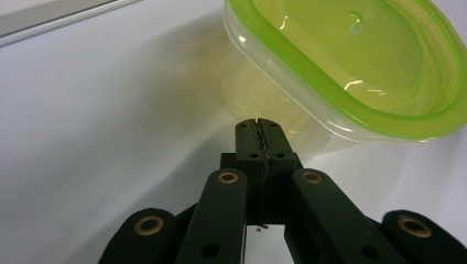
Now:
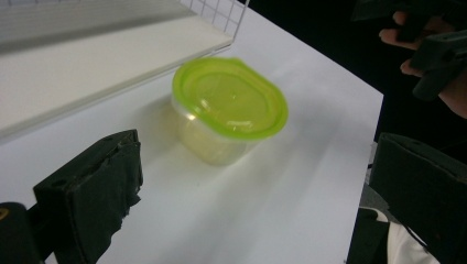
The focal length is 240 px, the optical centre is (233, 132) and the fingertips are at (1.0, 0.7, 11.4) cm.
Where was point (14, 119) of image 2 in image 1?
out of view
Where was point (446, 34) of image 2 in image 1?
out of view
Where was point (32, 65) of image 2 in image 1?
out of view
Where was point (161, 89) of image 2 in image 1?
[197, 4]
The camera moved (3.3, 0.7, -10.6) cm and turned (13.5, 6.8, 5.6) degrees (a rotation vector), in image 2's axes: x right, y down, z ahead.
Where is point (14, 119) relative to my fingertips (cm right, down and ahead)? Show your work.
Same point in image 1: out of view, so can't triangulate
Estimated depth ~ 17.9 cm
Right of the camera ~ -16.5 cm
Down from the camera ~ -1.0 cm
Offset = (right, down, depth) - fingertips = (-16.5, -1.0, 17.9) - (1.0, 0.7, 11.4) = (-17.5, -1.7, 6.5) cm
Would closing now pinch that exact spot? no
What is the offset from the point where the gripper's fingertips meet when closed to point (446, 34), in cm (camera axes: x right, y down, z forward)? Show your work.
Same point in image 1: out of view, so can't triangulate
Estimated depth ~ 16.1 cm
Right of the camera = (x - centre x) * depth / focal length = (446 - 233) * 16.1 / 240 = 14.3 cm
Down from the camera = (y - centre y) * depth / focal length = (34 - 132) * 16.1 / 240 = -6.6 cm
Offset = (right, down, depth) - fingertips = (14.3, -6.6, 16.1) - (1.0, 0.7, 11.4) = (13.3, -7.3, 4.7) cm
Would closing now pinch that exact spot? no
